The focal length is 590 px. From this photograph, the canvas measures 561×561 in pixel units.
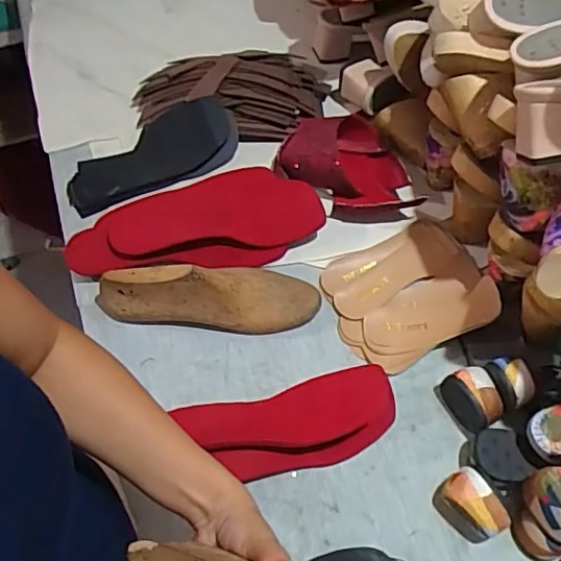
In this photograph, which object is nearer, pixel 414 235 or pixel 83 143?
pixel 414 235

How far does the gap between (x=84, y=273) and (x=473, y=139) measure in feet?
1.51

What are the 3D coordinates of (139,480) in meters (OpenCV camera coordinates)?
(-0.103, 0.146, 0.428)

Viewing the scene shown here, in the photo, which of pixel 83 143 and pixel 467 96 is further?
pixel 83 143

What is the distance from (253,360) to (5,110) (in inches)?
54.34

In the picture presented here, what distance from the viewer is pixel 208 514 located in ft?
1.37

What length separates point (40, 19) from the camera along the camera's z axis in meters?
0.95

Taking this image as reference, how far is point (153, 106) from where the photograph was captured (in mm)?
808

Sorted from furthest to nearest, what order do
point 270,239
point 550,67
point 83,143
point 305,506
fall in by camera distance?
point 83,143, point 270,239, point 305,506, point 550,67

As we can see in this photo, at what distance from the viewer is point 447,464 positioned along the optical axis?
1.962ft

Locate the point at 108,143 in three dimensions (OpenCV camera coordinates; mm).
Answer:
(-233, -186, 794)

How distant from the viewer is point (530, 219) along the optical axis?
576 mm

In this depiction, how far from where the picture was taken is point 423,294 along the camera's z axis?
27.02 inches

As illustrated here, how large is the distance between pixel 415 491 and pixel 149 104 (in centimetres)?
59.9

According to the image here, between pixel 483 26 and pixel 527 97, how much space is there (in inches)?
5.71

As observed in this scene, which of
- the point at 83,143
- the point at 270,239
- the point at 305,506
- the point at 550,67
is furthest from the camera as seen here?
the point at 83,143

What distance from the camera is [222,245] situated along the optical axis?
694 millimetres

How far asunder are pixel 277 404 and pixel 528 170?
329mm

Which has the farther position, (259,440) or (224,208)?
(224,208)

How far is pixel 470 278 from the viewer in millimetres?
694

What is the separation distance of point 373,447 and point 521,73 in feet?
1.27

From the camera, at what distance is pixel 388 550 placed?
54.7 cm

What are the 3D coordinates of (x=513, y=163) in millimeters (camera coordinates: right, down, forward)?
(219, -110, 550)
